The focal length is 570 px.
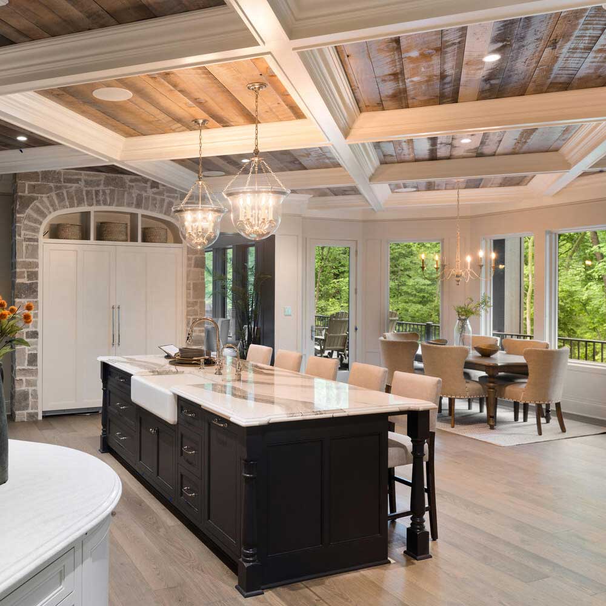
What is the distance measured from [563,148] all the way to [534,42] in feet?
8.49

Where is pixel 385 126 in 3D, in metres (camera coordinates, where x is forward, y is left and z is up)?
(4.31, -0.62, 1.32)

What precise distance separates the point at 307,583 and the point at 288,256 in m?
5.60

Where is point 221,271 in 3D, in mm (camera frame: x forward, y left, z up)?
(9094, 1291, 495)

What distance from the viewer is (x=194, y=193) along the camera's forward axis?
6.98 meters

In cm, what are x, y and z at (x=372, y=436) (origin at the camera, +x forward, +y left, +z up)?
(303, -37, -70)

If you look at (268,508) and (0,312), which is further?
(268,508)

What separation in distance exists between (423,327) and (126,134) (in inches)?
209

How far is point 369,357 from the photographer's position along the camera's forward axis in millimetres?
8867

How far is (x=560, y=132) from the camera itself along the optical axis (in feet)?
16.0

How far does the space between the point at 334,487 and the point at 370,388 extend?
3.37 ft

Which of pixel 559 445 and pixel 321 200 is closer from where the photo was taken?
pixel 559 445

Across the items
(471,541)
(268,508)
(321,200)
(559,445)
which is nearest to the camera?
(268,508)

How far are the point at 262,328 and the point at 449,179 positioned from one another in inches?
131

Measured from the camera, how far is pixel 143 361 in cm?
490

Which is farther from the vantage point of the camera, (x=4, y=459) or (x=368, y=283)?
(x=368, y=283)

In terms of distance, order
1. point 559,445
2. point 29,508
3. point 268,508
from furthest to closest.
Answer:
point 559,445, point 268,508, point 29,508

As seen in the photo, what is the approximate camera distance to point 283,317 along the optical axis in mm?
7996

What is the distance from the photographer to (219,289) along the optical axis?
905cm

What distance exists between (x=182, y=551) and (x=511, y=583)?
1733 millimetres

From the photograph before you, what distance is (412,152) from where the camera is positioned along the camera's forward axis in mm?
5617

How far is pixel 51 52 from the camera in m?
3.24

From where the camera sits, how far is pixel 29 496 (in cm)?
163
